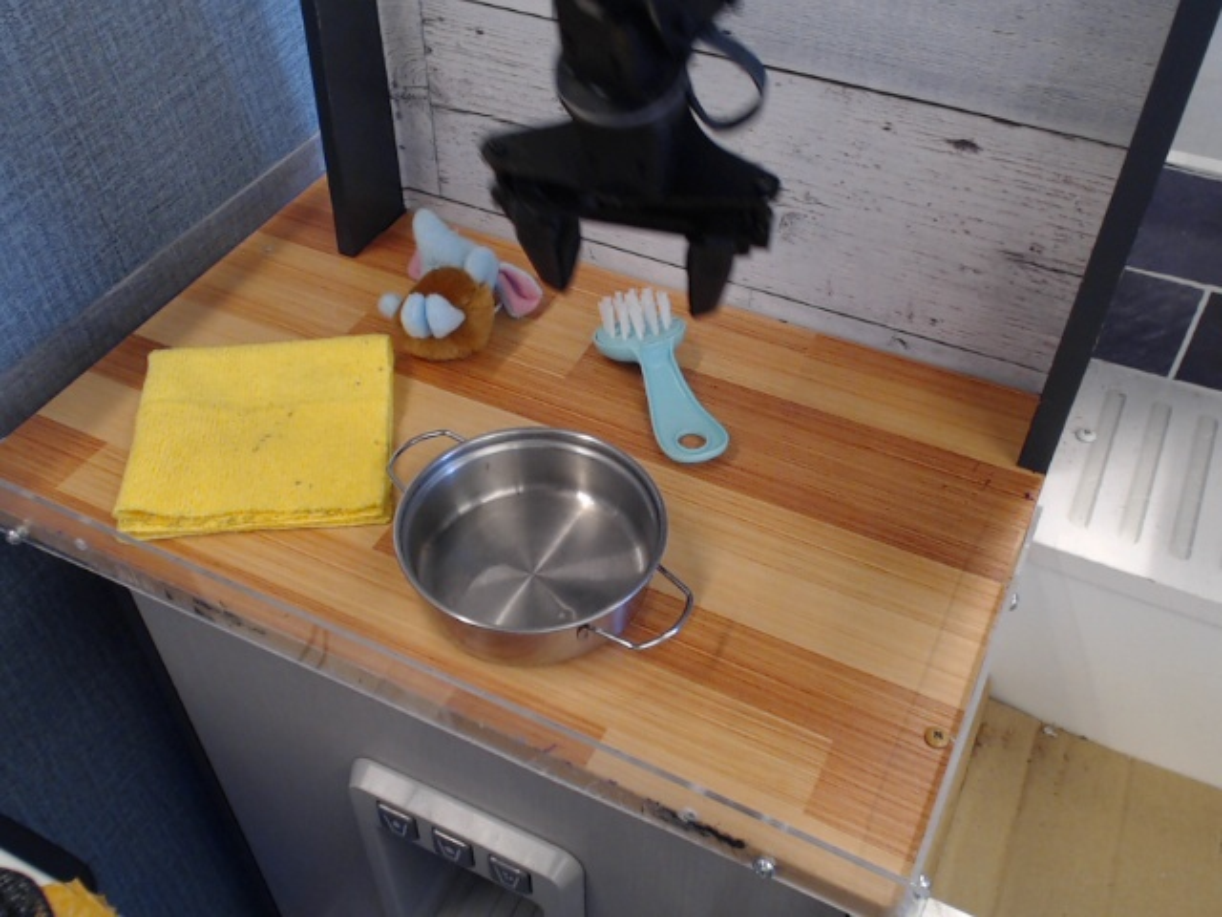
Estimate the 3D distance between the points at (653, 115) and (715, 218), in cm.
5.8
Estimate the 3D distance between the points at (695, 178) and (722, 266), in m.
0.034
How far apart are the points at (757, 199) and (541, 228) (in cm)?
7.9
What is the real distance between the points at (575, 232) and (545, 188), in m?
0.042
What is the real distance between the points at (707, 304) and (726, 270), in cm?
2.6
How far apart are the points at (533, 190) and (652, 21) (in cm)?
9.5
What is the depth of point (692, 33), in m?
0.332
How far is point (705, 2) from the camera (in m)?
0.330
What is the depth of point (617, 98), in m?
0.345
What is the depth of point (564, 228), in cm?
43.1
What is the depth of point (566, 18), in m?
0.329
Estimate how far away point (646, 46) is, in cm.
32.9
